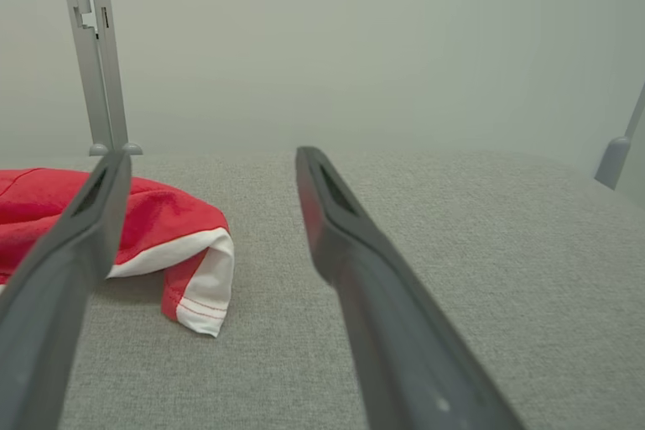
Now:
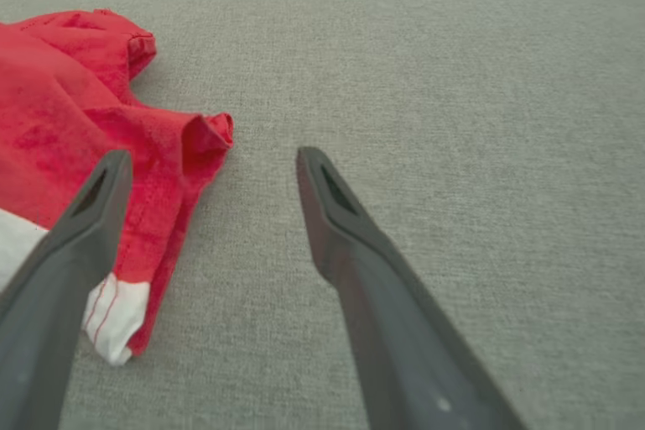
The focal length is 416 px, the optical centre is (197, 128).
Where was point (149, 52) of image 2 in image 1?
hidden
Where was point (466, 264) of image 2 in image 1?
out of view
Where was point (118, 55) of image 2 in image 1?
hidden
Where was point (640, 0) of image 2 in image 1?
[471, 190]
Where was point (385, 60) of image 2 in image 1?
[267, 263]
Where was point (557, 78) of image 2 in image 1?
hidden
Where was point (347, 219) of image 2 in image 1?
on the gripper
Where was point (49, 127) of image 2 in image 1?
out of view
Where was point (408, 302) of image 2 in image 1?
on the gripper
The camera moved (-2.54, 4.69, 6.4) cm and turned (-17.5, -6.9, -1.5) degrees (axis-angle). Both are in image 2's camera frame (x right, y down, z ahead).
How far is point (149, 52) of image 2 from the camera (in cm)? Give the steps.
Match in image 1: hidden, so can't triangulate
Estimated depth ≈ 23.9 cm
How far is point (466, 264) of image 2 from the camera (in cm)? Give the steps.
Match in image 1: out of view, so can't triangulate
Estimated depth ≈ 15.6 cm
